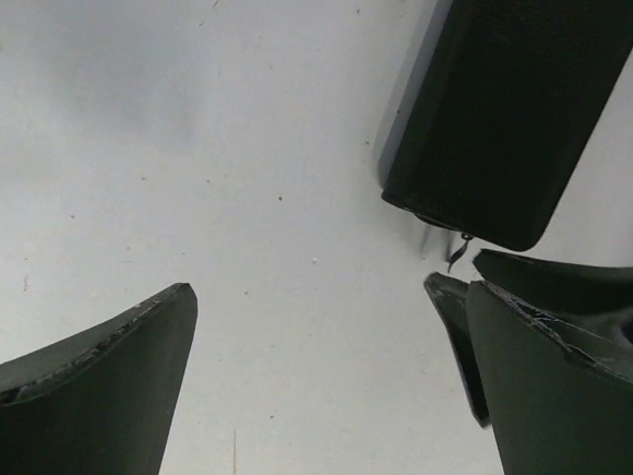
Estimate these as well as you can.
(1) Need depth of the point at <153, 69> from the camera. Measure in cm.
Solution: About 16.9 cm
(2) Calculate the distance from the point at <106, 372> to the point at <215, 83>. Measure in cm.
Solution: About 12.2 cm
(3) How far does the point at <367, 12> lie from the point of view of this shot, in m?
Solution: About 0.202 m
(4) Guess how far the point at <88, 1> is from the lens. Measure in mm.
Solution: About 153 mm
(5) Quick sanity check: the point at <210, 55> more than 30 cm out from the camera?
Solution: No
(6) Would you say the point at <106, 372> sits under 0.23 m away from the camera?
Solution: Yes
